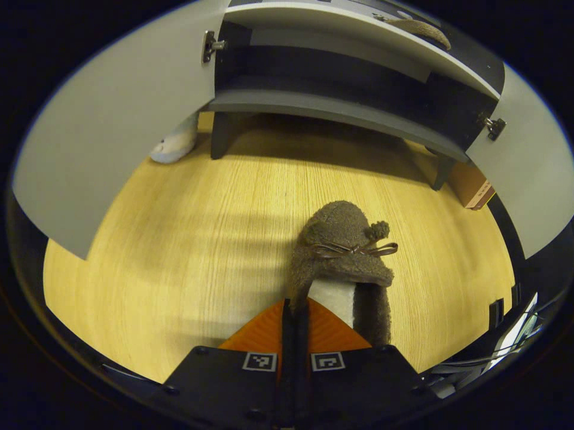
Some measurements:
the point at 409,122 camera range:
27 centimetres
closest to lens, the point at 275,318 or the point at 433,147:
the point at 275,318
the point at 308,266 range from camera:
15 centimetres
